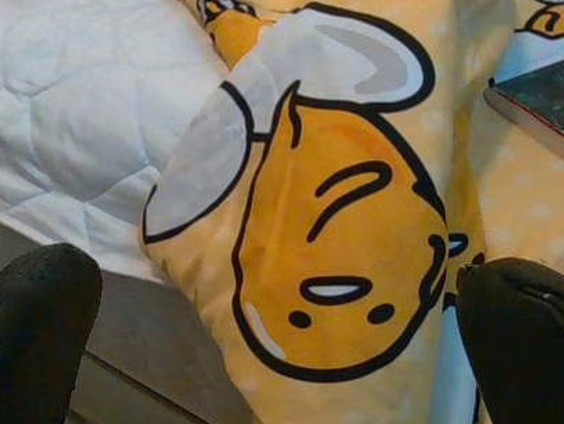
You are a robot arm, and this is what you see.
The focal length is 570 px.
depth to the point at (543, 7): 47 cm
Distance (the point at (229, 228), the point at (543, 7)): 32 cm
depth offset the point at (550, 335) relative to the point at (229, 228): -24 cm
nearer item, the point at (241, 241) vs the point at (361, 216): the point at (361, 216)
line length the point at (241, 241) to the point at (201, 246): 4 cm
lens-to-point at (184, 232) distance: 35 cm
